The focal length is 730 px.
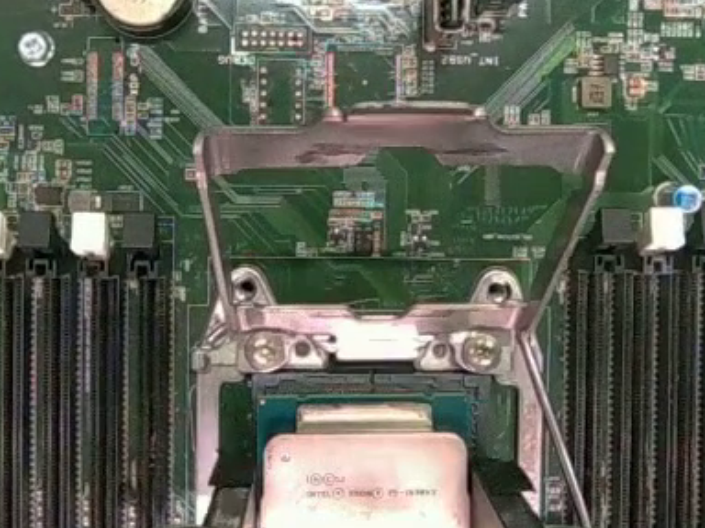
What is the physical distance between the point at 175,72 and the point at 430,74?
56 mm

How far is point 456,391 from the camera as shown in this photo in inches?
6.28

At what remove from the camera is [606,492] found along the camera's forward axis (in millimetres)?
167

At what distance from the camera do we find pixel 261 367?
0.156 meters

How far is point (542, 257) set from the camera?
0.546ft

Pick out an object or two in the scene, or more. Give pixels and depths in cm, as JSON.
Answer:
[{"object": "cpu", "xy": [362, 519], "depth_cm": 15.4}]

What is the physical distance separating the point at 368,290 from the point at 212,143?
0.066m

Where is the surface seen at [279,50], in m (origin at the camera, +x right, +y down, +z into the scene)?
(-0.016, -0.047, 0.157)

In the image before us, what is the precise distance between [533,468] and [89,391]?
99mm

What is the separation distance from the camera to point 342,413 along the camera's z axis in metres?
0.156

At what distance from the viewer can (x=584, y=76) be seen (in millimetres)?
162

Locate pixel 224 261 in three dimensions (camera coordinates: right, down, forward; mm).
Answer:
(-27, -1, 156)

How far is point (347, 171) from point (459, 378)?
51 mm

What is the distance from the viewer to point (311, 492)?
153mm

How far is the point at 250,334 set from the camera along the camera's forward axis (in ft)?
0.507
